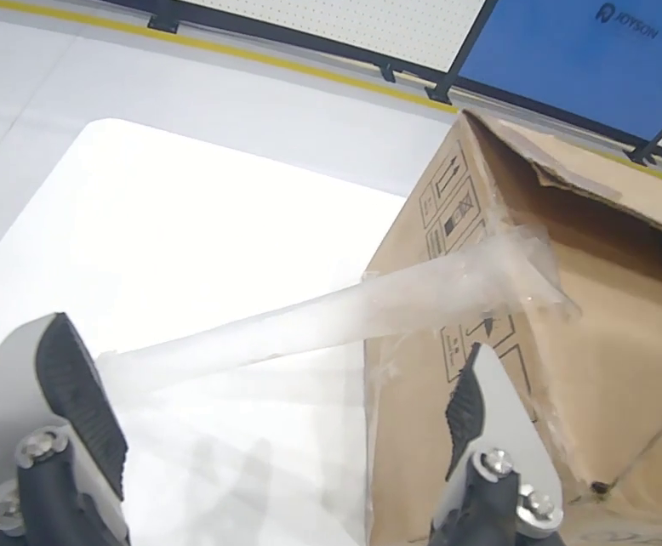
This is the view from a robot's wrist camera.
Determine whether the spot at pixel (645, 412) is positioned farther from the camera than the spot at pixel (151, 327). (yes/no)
No

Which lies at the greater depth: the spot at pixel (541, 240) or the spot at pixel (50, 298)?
spot at pixel (50, 298)

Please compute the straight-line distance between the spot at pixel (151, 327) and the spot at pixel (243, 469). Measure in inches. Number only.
4.9

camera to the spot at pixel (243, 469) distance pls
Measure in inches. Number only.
9.5

